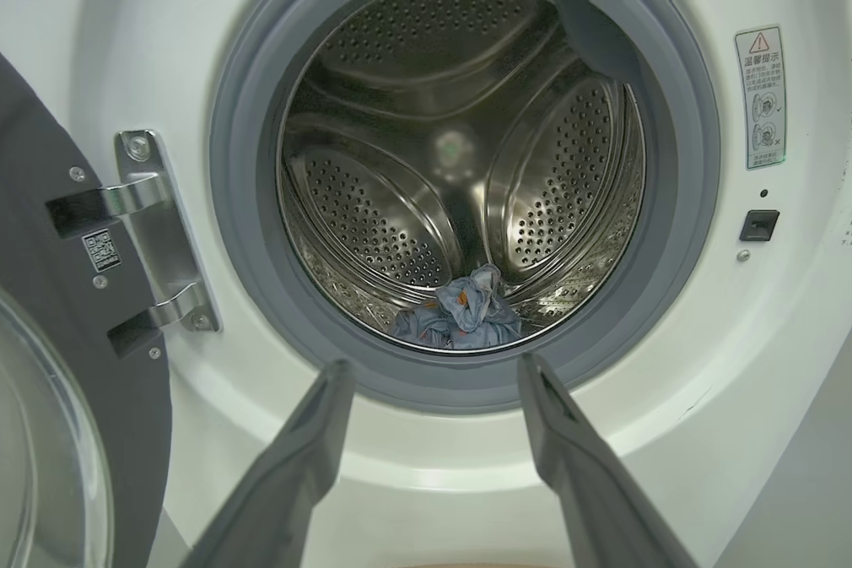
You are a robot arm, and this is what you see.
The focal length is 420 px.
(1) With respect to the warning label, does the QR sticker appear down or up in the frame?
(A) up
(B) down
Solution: B
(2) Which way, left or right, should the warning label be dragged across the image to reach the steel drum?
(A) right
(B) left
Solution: B
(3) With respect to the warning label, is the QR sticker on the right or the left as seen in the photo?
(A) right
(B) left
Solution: B
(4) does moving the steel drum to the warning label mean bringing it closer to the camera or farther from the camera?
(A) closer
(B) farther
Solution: A
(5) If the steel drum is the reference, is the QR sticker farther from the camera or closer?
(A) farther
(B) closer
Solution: B
